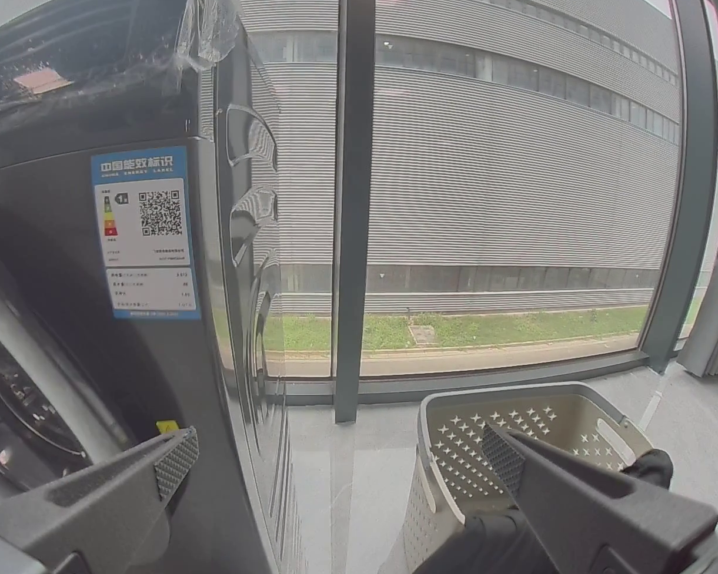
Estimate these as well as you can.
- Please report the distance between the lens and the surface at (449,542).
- It's about 285 mm away.
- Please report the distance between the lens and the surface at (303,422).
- It's about 863 mm away.
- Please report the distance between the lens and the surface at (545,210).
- It's about 890 mm away.
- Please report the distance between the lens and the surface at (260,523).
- It's about 287 mm away.
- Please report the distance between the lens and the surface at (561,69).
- It's about 731 mm away.
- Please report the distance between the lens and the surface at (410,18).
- It's about 638 mm away.
